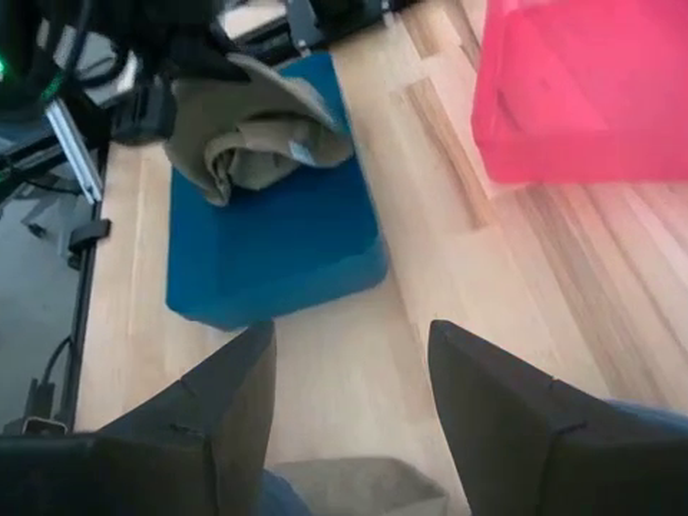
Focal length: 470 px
A string stretched from the tan hat seen at (x=252, y=129) to point (x=584, y=278) would measure 310 mm.
A string stretched from point (x=25, y=321) to point (x=128, y=218) would measure 1590 mm.
A string stretched from point (x=680, y=251) to point (x=225, y=205) would measure 406 mm.
